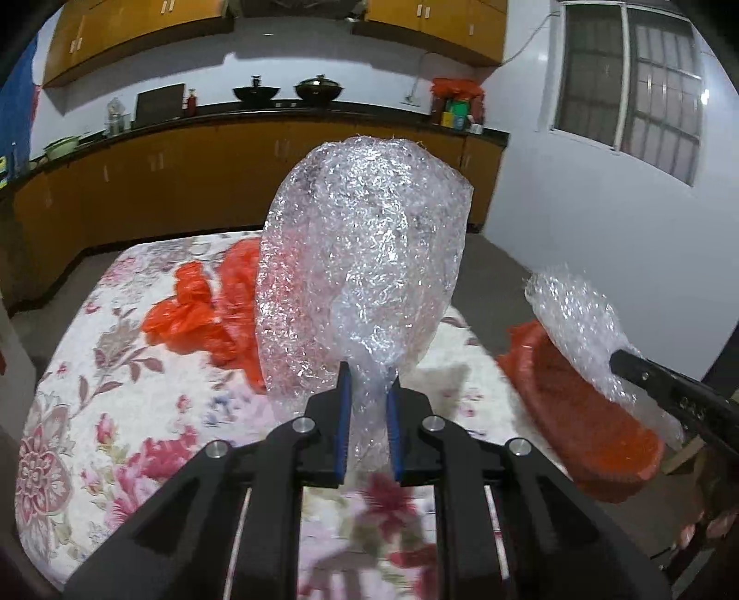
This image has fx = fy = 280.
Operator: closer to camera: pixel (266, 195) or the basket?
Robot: Measured from the camera, the closer of pixel (266, 195) and the basket is the basket.
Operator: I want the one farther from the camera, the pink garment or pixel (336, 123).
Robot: No pink garment in view, so I can't say.
